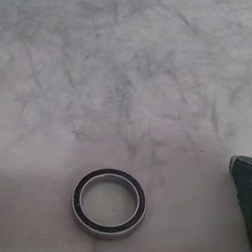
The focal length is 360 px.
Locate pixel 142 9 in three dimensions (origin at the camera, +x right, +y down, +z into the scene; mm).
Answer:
(7, -52, 167)

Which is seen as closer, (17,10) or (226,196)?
(226,196)

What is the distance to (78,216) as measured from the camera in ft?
0.319

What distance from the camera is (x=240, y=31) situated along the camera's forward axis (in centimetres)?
16.2

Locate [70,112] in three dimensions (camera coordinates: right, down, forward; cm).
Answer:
(-2.0, -0.5, 12.5)

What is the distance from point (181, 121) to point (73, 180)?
0.143 ft

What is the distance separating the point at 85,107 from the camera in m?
0.128

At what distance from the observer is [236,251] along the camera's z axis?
9.8 cm

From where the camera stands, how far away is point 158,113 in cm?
12.9

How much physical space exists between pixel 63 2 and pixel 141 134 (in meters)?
0.081

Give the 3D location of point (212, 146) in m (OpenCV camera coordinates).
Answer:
(0.028, 0.007, 0.122)

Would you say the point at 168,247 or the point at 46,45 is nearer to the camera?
the point at 168,247

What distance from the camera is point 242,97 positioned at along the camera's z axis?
0.137m

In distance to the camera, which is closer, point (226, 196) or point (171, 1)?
point (226, 196)

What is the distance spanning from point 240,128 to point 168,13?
6.7 cm

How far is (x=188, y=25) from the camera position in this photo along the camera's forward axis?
6.38 inches

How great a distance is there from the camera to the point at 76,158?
11.3 centimetres

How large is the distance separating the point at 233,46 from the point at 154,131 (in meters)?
0.057

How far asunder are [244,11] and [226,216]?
4.11 inches

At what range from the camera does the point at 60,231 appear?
0.317 feet
